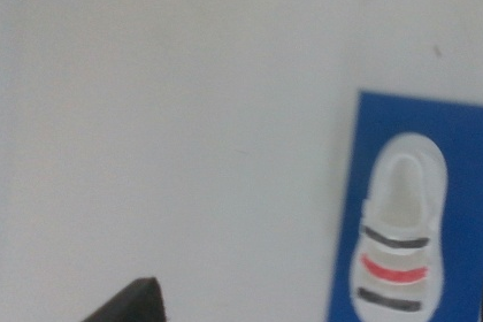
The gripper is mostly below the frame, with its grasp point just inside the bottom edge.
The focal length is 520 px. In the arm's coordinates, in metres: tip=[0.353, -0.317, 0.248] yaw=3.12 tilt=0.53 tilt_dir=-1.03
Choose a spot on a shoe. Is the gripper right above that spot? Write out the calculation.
Shoe: pixel (399, 239)
Going straight down, the gripper lands at: (426, 245)
Error right in the image ~ -0.014 m
Error up in the image ~ 0.005 m
Image right, in the arm's axes = (cos(yaw), sin(yaw)) = (cos(3.12), sin(3.12)) = (-1.000, 0.022)
Image up, in the arm's axes = (-sin(yaw), cos(yaw)) = (-0.022, -1.000)
Move = error right * image right + error up * image up = -0.014 * (-1.000, 0.022) + 0.005 * (-0.022, -1.000) = (0.014, -0.005) m
Target = tip + move = (0.353, -0.317) + (0.014, -0.005) = (0.367, -0.322) m
Length of the move = sqrt(0.014**2 + (-0.005)**2) = 0.015 m
Lined up (within 0.02 m)? 0.015 < 0.02, so yes
